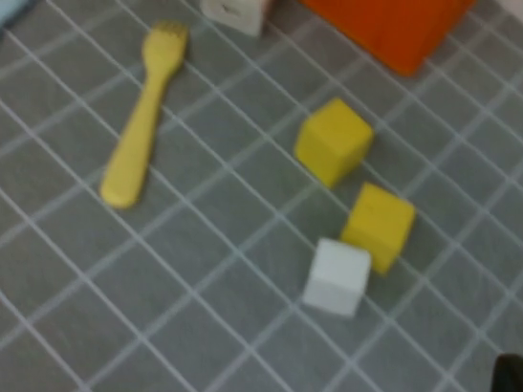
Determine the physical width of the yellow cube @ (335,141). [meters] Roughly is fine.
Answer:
Just about 0.05 m.
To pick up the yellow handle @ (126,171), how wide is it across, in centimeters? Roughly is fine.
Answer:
It measures about 2 cm.
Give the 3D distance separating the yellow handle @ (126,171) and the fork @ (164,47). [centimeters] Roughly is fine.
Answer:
It's about 11 cm.
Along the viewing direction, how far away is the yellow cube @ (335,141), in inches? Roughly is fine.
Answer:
Approximately 15 in.
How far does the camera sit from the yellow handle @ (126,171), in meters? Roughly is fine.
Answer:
I'd say 0.37 m.
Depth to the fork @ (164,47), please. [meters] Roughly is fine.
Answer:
Looks like 0.42 m.
